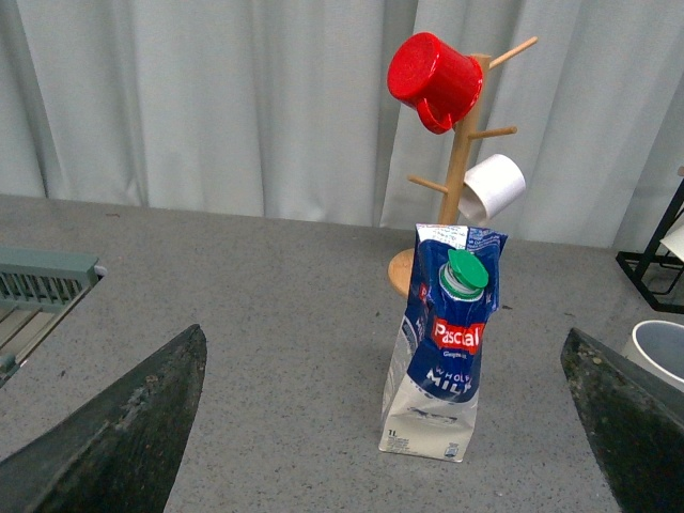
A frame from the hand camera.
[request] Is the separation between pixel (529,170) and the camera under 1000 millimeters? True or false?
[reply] true
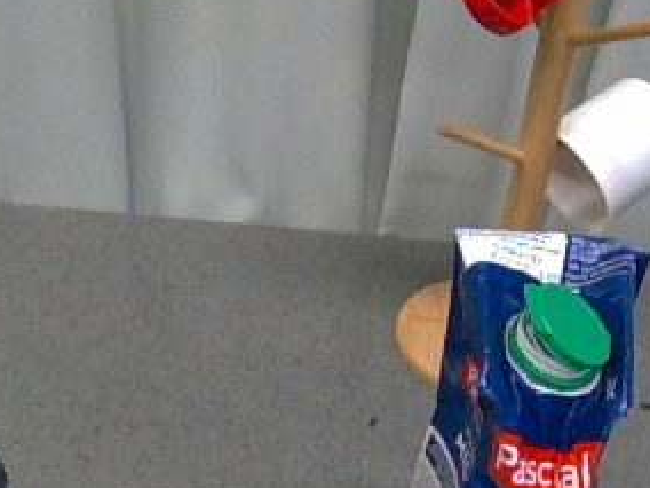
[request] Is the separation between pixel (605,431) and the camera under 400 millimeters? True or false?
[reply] true
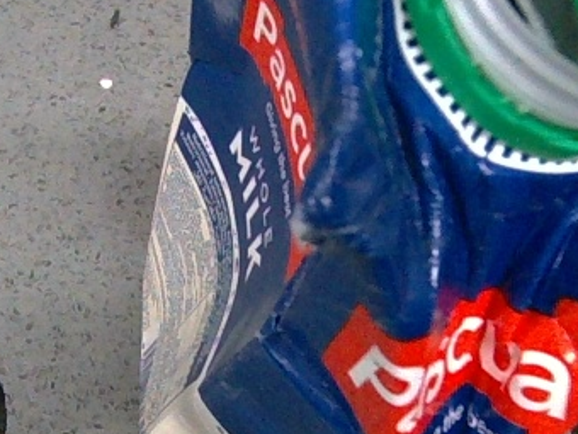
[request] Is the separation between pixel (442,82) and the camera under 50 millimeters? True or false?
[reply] false
